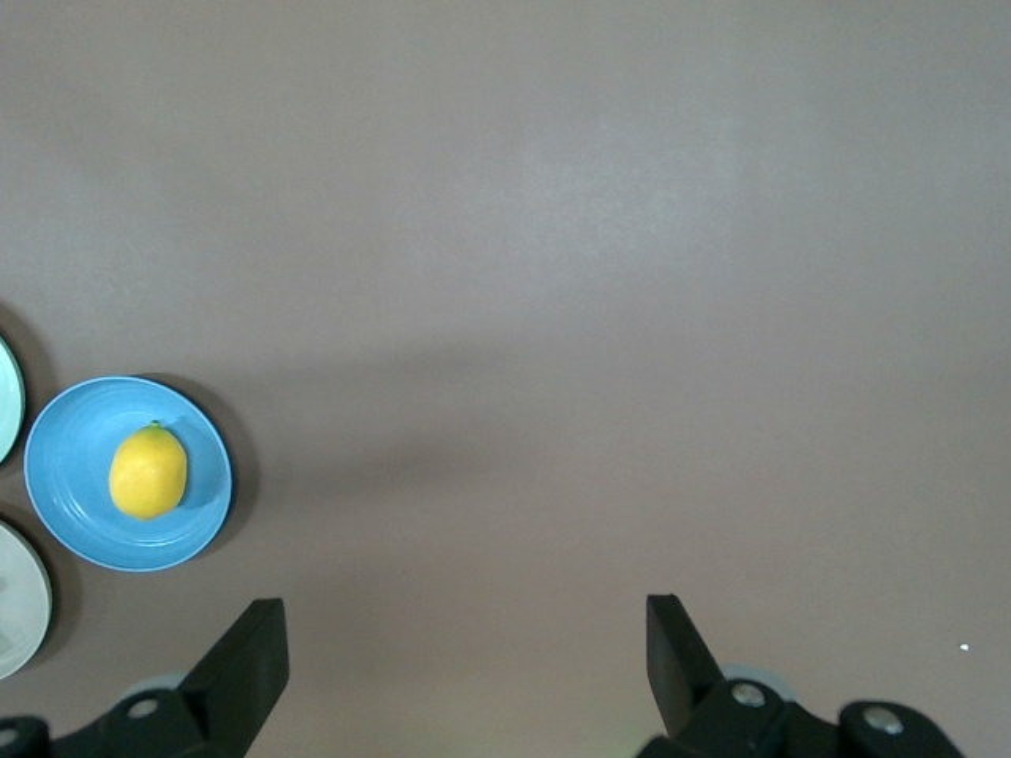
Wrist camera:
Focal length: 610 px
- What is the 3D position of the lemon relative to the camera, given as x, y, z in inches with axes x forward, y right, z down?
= [21.6, -12.8, 2.9]
